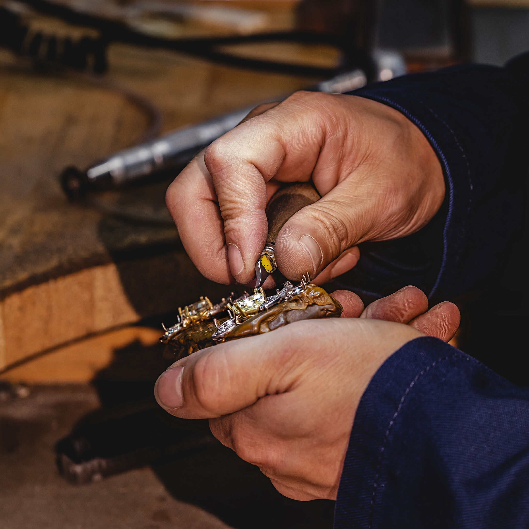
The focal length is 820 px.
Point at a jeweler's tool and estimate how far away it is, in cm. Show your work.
Pixel: (174, 147)
Edge pixels: (64, 189), (363, 73)
Span in pixels = √((363 - 64)² + (189 - 73)²) = 321 px
Real span ≈ 14.5 cm
Distance from the camera = focal length · real span / span in pixels = 820 · 14.5 / 321 = 37.0 cm
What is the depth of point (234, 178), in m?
0.242
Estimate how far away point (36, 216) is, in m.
0.354
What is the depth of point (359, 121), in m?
0.260
